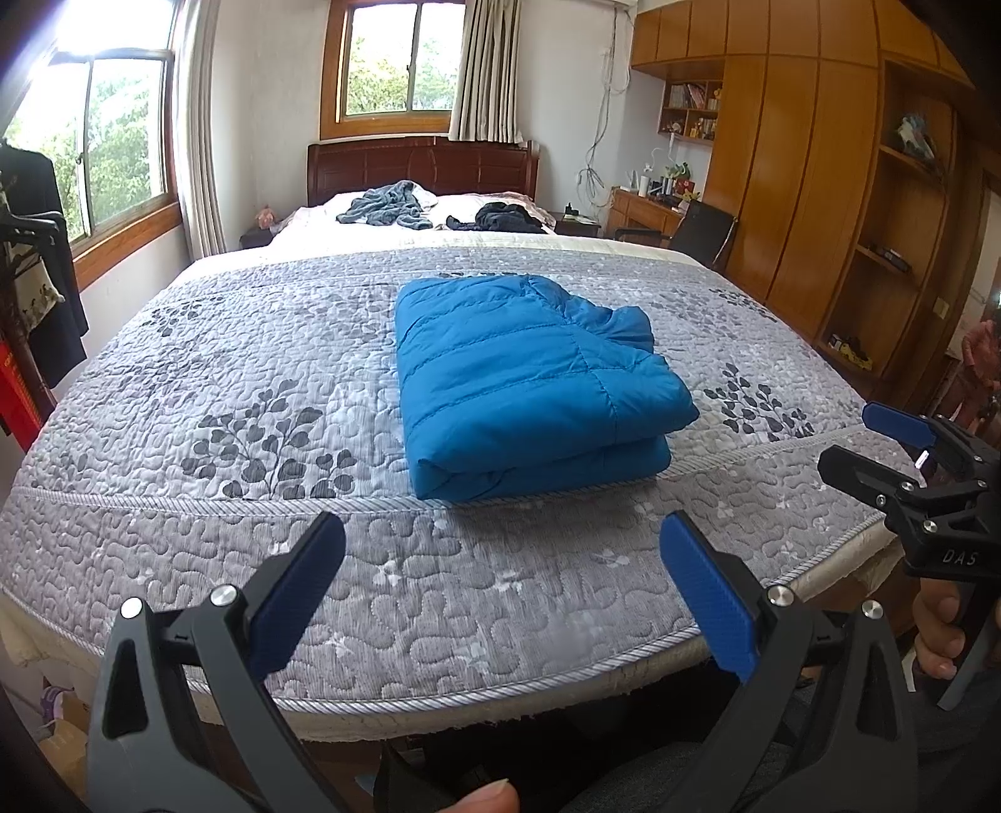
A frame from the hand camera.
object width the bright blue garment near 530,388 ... 0.22 meters.
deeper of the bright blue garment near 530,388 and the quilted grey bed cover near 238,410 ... The quilted grey bed cover.
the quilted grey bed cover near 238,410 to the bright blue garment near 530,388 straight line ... 0.32 meters.
